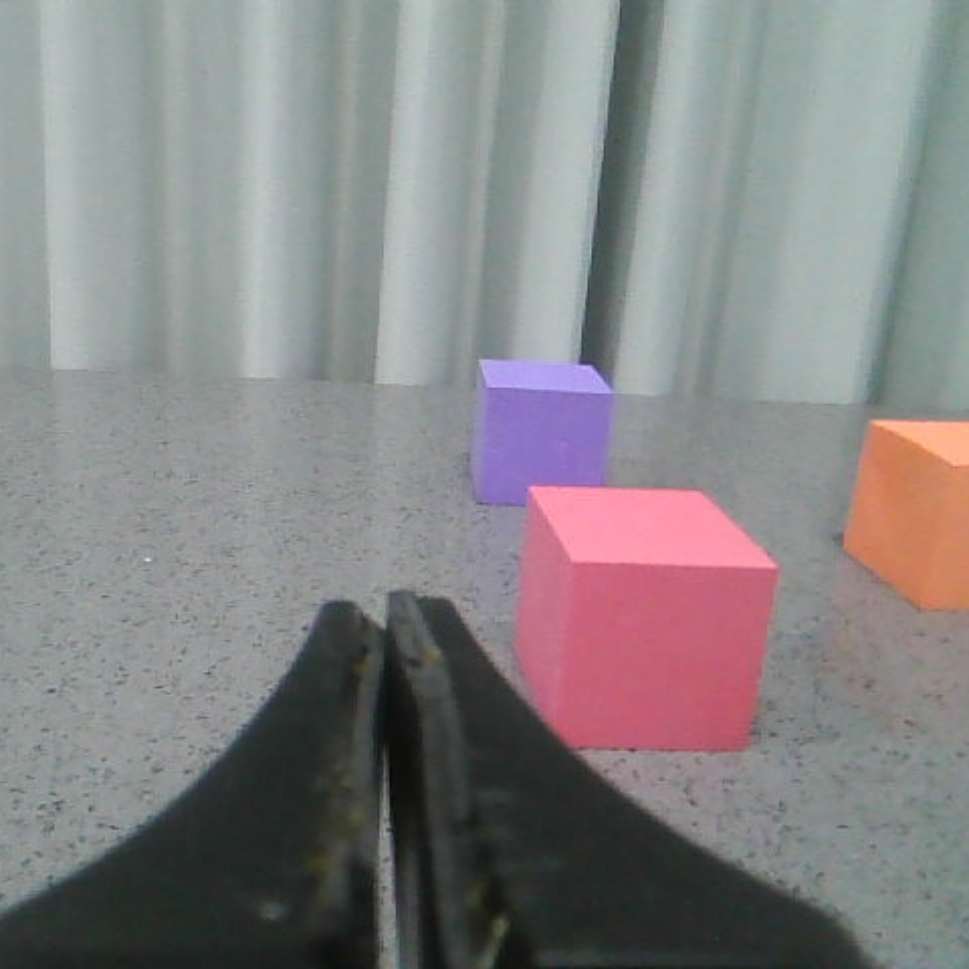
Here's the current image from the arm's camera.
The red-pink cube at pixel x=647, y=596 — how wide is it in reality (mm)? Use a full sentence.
From the image, the width of the red-pink cube at pixel x=647, y=596 is estimated at 81 millimetres.
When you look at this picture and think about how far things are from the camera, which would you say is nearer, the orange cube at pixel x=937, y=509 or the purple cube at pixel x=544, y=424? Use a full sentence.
In the comparison between the orange cube at pixel x=937, y=509 and the purple cube at pixel x=544, y=424, the closer to the camera is the orange cube.
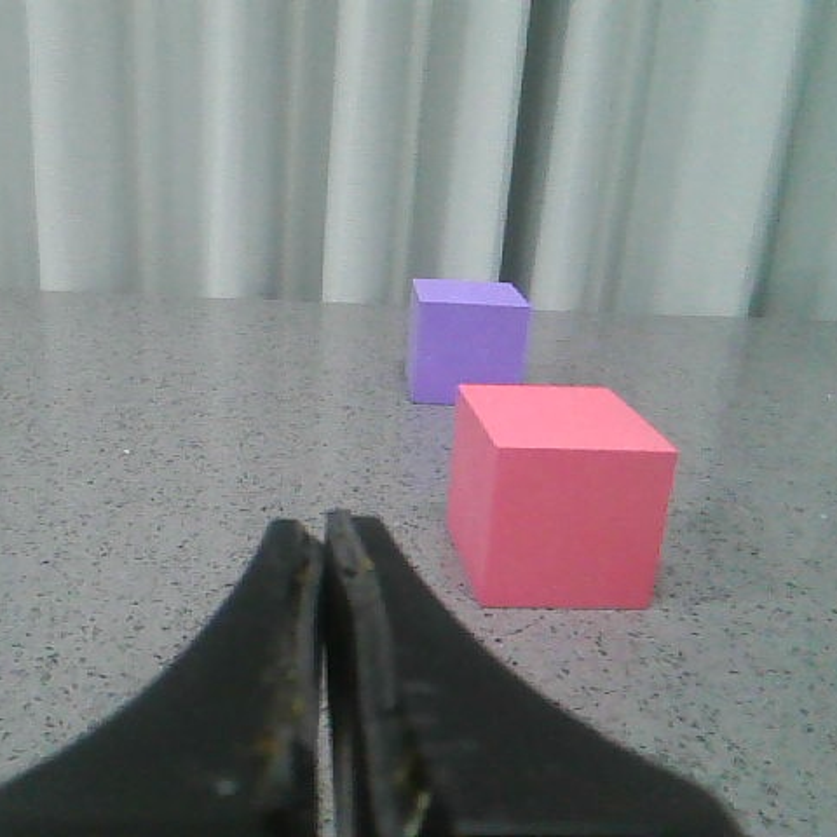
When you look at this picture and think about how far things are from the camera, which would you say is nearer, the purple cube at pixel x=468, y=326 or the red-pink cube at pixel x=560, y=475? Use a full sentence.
In the comparison between the purple cube at pixel x=468, y=326 and the red-pink cube at pixel x=560, y=475, the closer to the camera is the red-pink cube.
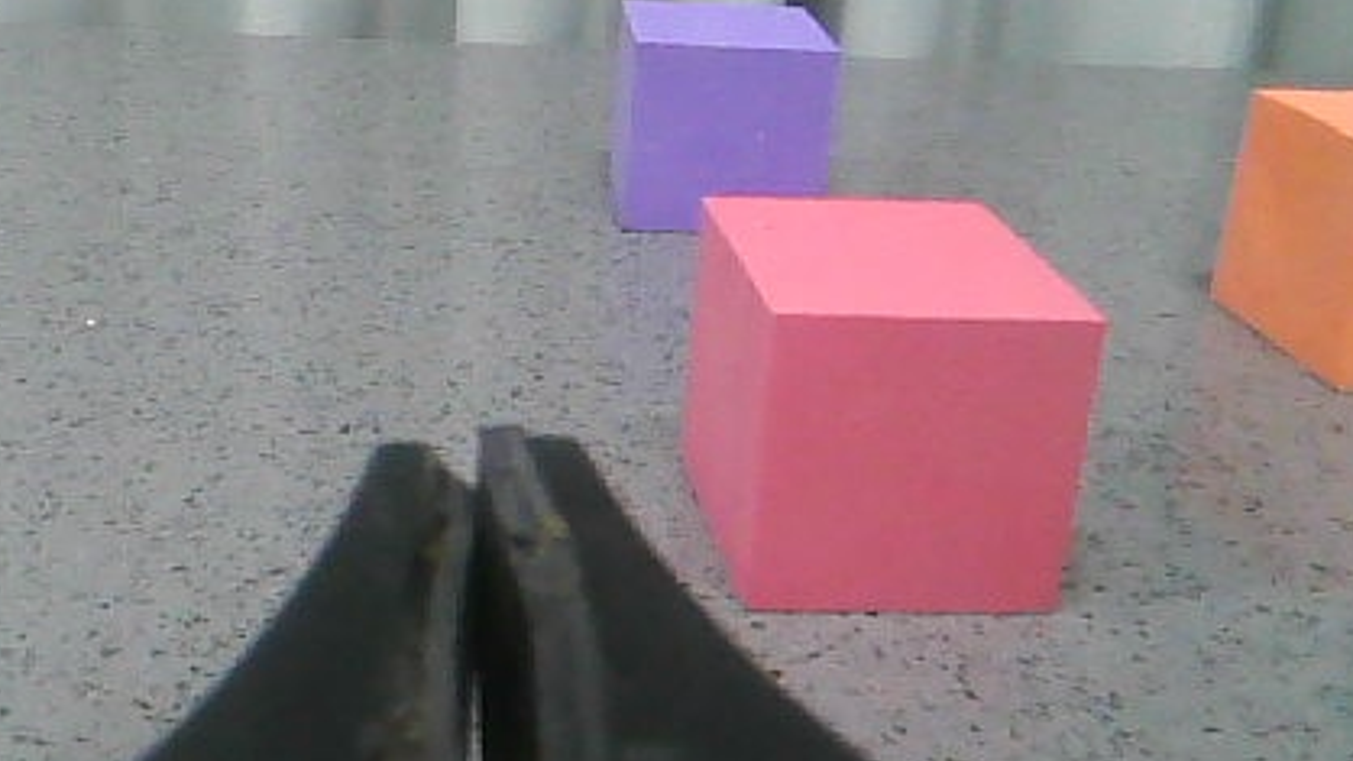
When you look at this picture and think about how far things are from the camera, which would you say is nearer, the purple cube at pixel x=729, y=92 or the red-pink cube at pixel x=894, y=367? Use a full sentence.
In the comparison between the purple cube at pixel x=729, y=92 and the red-pink cube at pixel x=894, y=367, the closer to the camera is the red-pink cube.
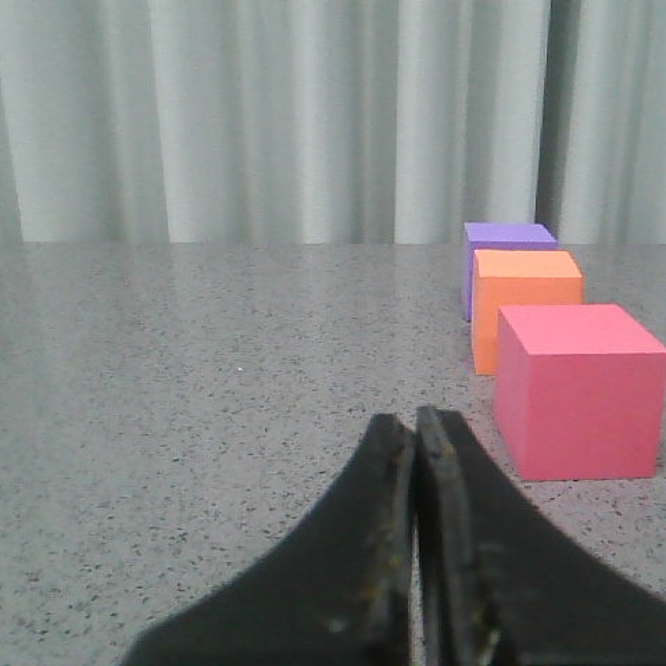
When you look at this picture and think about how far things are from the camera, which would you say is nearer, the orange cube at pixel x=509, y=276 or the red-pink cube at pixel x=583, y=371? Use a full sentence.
In the comparison between the orange cube at pixel x=509, y=276 and the red-pink cube at pixel x=583, y=371, the closer to the camera is the red-pink cube.
